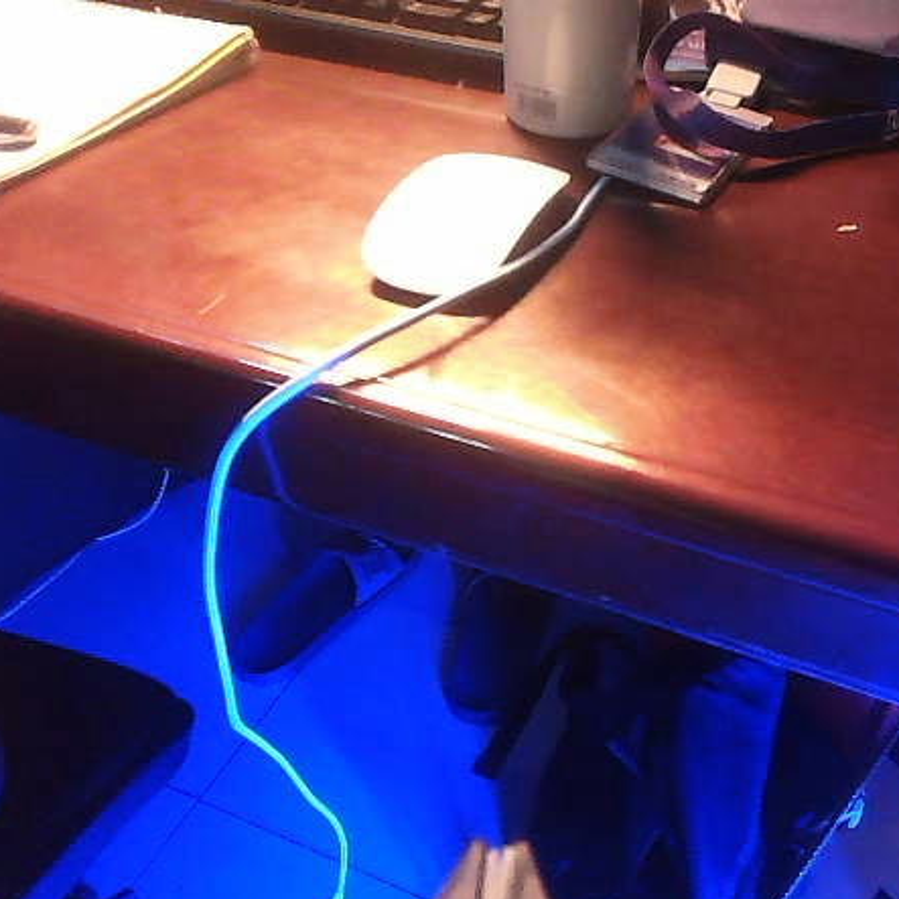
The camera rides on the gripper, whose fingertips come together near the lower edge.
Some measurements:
how far is the white mouse @ (x=459, y=220) off the gripper centerline, left or right?
(A) right 1.8 inches (B) left 1.8 inches
B

Along the approach axis only, how far from the fingertips to the white mouse @ (x=459, y=220)?
(A) 1.2 inches (B) 2.6 inches (C) 12.1 inches (D) 5.6 inches
C

